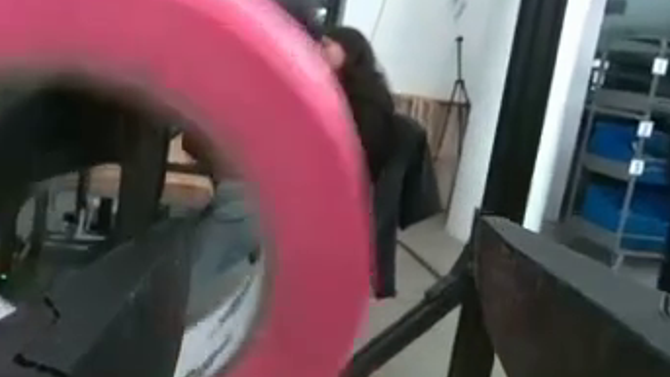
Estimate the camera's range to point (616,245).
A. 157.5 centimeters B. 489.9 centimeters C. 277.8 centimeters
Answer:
B.
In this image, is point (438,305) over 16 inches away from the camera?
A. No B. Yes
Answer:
B.
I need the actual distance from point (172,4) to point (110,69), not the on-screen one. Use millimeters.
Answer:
16 millimeters.
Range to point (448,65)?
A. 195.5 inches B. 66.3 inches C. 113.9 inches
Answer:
A.
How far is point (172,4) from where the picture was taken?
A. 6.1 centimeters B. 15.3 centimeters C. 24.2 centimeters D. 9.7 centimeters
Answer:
D.
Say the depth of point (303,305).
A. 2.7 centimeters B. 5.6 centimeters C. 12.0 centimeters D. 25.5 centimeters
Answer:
C.
